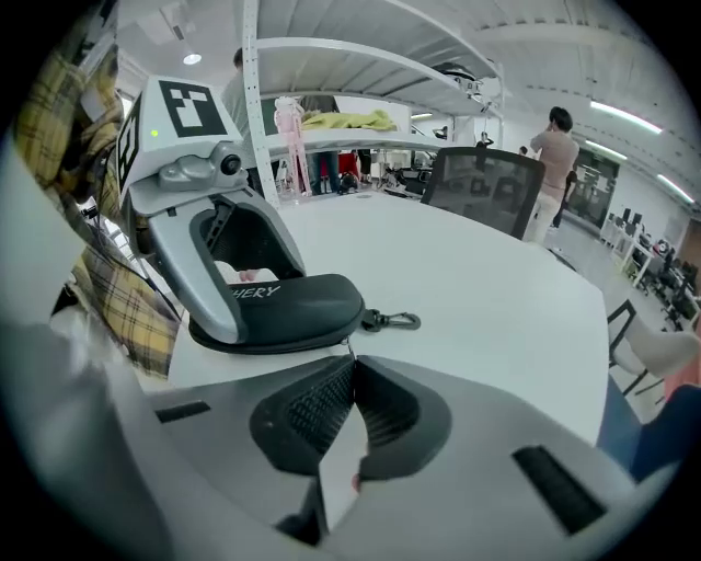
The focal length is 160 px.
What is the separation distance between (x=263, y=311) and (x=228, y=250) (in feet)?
0.342

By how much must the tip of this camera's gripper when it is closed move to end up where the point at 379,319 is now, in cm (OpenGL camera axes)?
(3.2, 0.9, -5.4)

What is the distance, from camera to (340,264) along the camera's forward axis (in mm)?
256

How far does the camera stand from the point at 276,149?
536 mm

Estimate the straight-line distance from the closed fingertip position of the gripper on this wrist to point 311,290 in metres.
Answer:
0.049

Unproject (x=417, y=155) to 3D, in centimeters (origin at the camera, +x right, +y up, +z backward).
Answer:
(168.2, 317.5, -364.1)

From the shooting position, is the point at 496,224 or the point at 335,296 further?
the point at 496,224

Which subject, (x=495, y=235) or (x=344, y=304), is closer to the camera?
(x=344, y=304)

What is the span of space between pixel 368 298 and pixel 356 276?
45mm

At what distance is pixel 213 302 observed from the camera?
0.073 meters

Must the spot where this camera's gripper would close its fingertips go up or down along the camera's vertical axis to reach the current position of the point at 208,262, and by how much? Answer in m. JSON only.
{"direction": "up", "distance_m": 0.061}

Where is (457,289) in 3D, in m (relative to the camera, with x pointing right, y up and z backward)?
(0.133, -0.019, -0.193)

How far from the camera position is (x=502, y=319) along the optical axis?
0.148 metres

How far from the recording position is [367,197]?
597 mm

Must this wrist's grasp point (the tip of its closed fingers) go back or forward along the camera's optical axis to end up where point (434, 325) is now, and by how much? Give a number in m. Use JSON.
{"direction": "forward", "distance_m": 0.051}

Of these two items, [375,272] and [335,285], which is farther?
[375,272]

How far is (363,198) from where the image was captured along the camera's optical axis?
586 millimetres

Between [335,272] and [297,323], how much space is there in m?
0.145

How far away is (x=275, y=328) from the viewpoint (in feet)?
0.321

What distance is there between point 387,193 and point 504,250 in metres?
1.058

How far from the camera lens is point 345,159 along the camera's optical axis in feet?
8.463

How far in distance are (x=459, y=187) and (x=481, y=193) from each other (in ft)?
0.346

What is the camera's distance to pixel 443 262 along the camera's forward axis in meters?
0.240

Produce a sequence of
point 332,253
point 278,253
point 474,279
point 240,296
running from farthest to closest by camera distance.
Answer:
point 332,253
point 474,279
point 278,253
point 240,296

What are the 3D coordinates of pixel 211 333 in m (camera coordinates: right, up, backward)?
(-0.081, -0.033, -0.074)

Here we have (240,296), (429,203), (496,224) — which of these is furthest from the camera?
(429,203)

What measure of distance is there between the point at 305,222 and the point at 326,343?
38.1 centimetres
